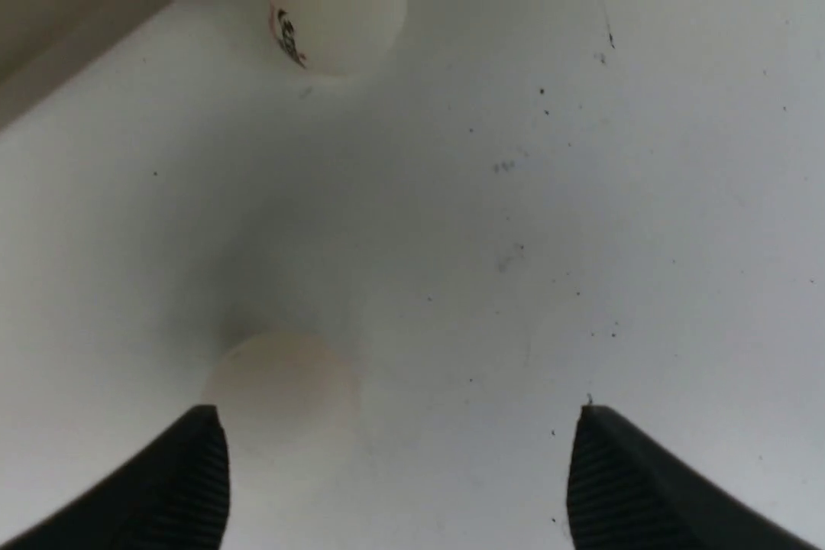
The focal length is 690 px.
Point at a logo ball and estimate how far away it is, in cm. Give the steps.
Pixel: (334, 30)
Endpoints: (272, 40), (396, 40)
Size in the image = 396 - 272 = 124 px
Real size ≈ 3.4 cm
Distance = focal length * real size / size in the image = 690 * 3.4 / 124 = 18.9 cm
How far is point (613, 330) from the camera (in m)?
0.222
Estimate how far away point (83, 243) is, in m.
0.186
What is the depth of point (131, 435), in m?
0.181
